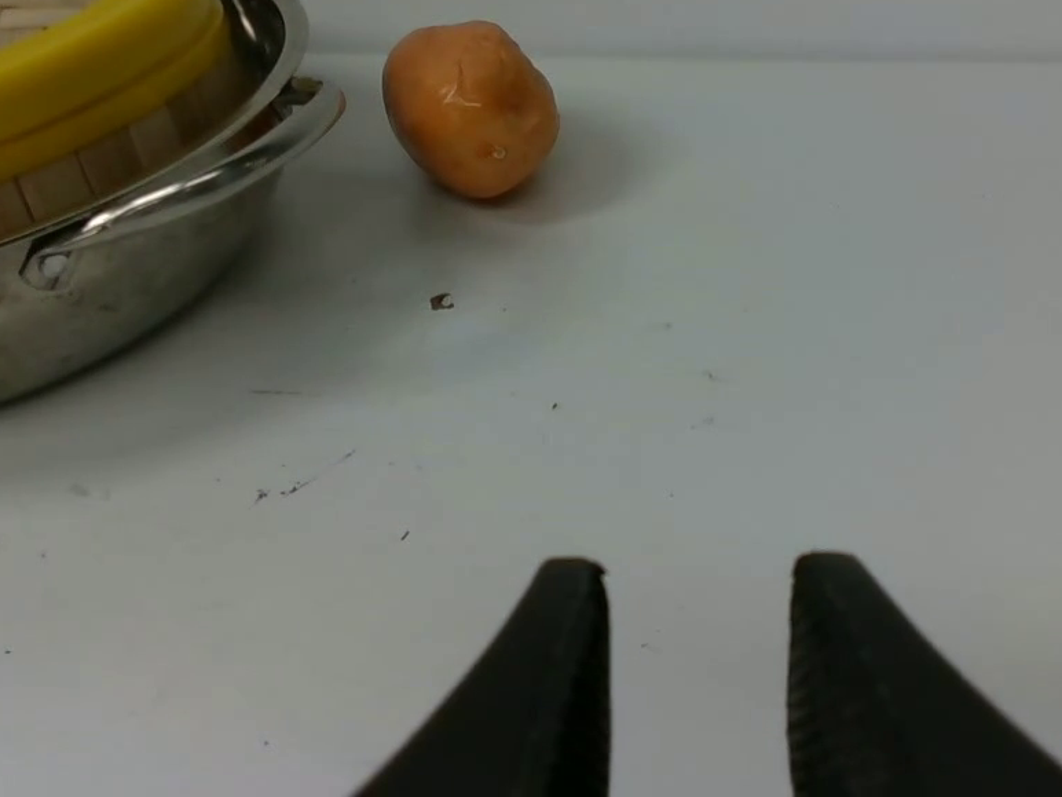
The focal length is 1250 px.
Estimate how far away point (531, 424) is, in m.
0.38
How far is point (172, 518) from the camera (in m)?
0.35
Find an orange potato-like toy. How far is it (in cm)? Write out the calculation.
Position in the image: (473, 120)
Edges: (408, 35), (529, 178)
Span in pixels = sqrt((529 - 408)^2 + (178 - 35)^2) = 187 px
True span ≈ 7.0 cm
Depth = focal length * true span / span in pixels = 1250 * 7.0 / 187 = 46.8 cm
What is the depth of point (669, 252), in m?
0.45
